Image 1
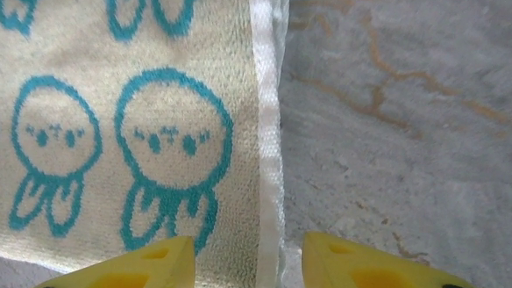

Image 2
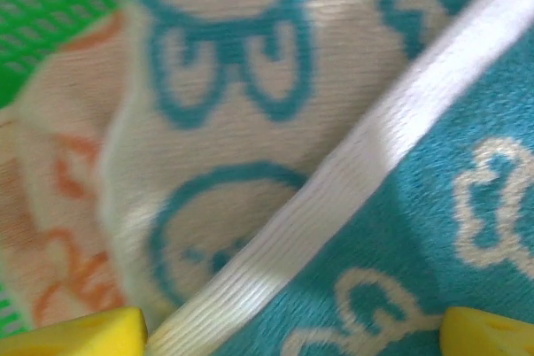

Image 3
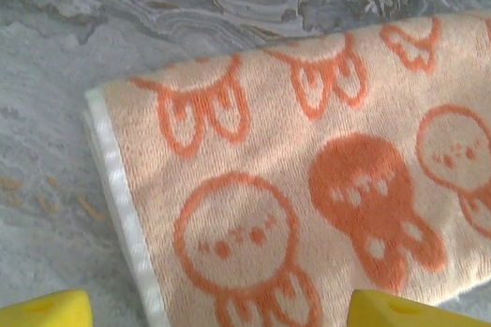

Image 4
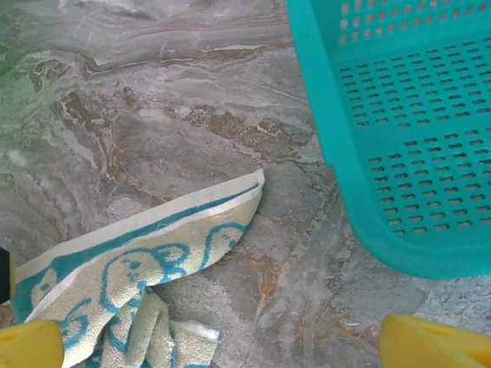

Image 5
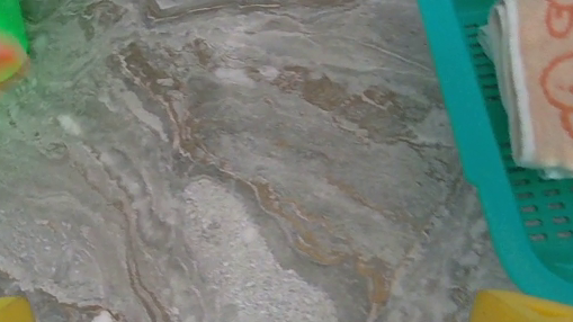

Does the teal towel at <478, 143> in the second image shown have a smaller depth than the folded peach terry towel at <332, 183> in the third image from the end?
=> Yes.
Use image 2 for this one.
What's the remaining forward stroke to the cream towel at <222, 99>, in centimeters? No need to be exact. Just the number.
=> 2
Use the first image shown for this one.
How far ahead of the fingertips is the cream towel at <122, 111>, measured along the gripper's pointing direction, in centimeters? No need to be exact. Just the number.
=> 5
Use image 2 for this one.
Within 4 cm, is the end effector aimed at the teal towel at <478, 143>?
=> No.
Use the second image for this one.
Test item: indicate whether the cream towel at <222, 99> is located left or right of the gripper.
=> left
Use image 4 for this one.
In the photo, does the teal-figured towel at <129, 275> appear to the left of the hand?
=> Yes.
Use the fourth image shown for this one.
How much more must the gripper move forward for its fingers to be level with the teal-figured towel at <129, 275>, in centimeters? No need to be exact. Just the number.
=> 10
